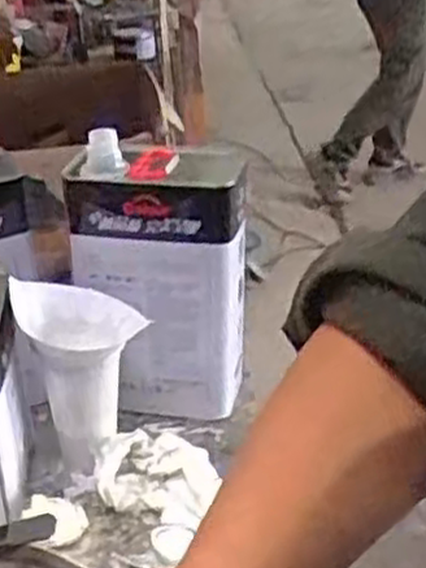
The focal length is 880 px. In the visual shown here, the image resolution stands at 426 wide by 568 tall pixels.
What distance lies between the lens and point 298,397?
335 millimetres

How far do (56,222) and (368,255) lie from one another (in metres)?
0.926

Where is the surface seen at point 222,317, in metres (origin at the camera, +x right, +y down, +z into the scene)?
(0.010, 0.035, 0.901)

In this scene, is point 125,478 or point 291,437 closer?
point 291,437

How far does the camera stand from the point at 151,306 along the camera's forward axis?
87.7 centimetres

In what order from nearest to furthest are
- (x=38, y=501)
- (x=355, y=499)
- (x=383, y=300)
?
1. (x=355, y=499)
2. (x=383, y=300)
3. (x=38, y=501)

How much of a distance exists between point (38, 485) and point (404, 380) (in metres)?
0.581

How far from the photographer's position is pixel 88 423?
83.4cm

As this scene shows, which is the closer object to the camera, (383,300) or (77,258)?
(383,300)

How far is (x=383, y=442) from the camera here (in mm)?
323

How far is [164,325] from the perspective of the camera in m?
0.884

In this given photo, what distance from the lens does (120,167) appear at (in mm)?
868

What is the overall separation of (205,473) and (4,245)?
0.298 metres

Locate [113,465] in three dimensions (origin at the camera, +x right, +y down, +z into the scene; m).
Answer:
(-0.090, 0.165, 0.790)

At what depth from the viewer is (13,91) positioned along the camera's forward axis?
166.1cm

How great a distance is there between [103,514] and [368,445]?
20.39 inches

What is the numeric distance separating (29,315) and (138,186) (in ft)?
0.524

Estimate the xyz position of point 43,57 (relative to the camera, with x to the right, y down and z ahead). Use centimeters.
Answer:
(-50.0, -65.8, 267.4)

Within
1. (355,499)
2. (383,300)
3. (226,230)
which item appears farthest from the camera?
(226,230)

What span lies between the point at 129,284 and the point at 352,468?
1.912ft

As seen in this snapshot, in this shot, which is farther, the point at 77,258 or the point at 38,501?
the point at 77,258

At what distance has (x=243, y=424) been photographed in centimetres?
93.4

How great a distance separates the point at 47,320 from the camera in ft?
2.766
